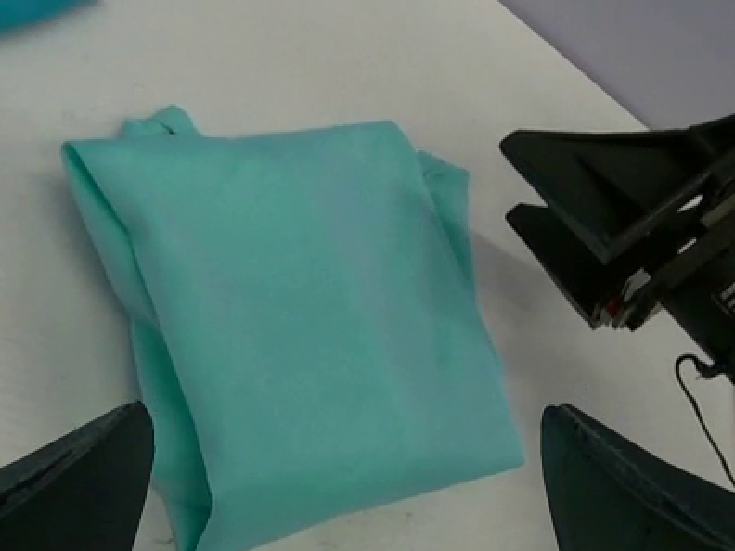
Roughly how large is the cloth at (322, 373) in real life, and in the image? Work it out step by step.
Physical size ≈ 18.4 cm
Edge pixels: (256, 136), (361, 510)
Apparent size = √((361 - 256)² + (510 - 136)²) = 388 px
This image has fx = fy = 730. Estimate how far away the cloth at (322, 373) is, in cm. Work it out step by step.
Depth = focal length × physical size / apparent size = 730 × 18.4 / 388 = 34.6 cm
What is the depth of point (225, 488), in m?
0.27
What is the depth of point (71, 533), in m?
0.11
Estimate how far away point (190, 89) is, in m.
0.36
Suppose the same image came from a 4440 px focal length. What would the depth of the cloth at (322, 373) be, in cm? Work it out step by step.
Depth = focal length × physical size / apparent size = 4440 × 18.4 / 388 = 210.6 cm
